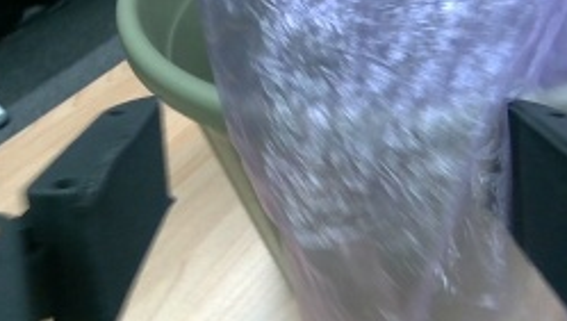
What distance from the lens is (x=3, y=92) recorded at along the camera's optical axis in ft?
5.56

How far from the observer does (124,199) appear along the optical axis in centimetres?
7.9

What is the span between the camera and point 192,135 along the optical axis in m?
0.42

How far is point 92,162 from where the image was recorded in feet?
0.25

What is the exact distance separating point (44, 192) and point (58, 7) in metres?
2.27

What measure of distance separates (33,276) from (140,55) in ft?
0.35

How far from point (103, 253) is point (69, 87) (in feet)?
5.69

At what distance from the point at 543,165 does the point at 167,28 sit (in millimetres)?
169

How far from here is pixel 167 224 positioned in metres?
0.36

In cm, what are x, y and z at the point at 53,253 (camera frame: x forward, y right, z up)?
(7.0, -3.2, -1.3)

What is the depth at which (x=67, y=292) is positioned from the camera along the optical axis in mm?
73

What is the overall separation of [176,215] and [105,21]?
175.1cm

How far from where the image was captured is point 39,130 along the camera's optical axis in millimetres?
464

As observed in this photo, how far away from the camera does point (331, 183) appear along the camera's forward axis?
0.413 feet

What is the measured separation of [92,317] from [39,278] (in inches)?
0.44

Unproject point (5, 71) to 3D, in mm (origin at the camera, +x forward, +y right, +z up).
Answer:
(1773, -1005, 323)

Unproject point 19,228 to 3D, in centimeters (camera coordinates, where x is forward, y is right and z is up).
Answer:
(6.7, -3.5, -0.9)

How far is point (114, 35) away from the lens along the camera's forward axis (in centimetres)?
181.7
